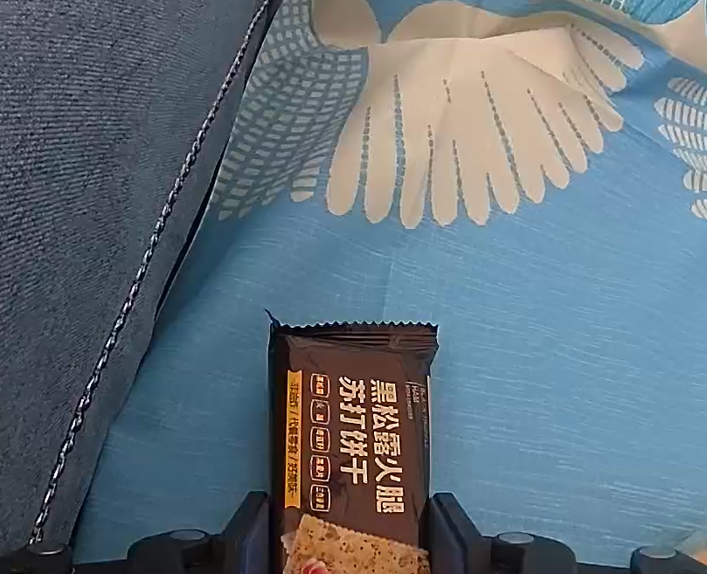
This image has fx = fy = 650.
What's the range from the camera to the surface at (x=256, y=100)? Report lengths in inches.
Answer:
10.9in
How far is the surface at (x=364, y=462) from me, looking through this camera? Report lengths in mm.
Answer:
132mm
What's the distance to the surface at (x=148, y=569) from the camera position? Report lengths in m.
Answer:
0.082m
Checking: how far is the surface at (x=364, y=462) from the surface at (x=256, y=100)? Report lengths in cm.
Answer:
19.2cm
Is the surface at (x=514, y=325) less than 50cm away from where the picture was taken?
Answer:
yes
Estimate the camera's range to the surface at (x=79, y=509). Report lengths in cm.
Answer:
16.2cm
